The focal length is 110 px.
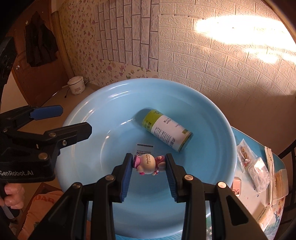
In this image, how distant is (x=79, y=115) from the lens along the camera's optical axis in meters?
0.168

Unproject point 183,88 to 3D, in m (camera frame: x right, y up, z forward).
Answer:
(0.069, 0.075, 0.204)

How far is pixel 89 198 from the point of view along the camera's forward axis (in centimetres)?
6.1

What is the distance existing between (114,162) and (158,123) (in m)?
0.112

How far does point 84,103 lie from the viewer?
178 mm

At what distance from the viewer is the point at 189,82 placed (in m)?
0.621

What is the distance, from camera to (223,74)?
457 millimetres

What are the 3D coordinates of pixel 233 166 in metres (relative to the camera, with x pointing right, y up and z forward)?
(0.099, -0.047, 0.098)

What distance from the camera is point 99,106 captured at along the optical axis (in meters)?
0.201

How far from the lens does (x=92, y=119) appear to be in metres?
0.191

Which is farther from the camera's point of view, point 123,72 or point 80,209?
point 123,72

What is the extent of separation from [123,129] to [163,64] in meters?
0.585

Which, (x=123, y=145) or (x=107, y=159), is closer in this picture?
(x=107, y=159)

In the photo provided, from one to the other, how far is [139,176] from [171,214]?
10.6cm

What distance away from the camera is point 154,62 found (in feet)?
2.168

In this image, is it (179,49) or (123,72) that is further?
(123,72)

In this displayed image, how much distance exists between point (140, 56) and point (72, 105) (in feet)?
3.572
